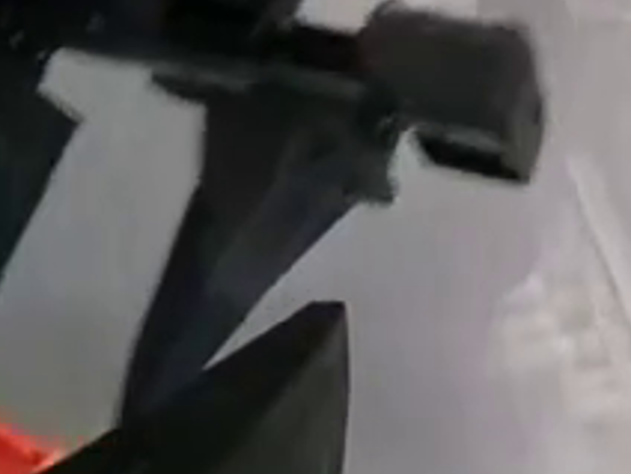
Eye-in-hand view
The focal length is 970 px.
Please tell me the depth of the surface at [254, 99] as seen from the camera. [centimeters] 20.8 cm from the camera.
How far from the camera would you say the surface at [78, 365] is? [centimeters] Maybe 29.0 cm.
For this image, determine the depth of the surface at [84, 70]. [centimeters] It's roughly 38.5 cm from the lens.
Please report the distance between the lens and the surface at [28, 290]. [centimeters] It's roughly 31.2 cm from the lens.
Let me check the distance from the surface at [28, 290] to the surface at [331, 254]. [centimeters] It comes to 9.2 cm.
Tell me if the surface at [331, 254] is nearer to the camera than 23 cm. No
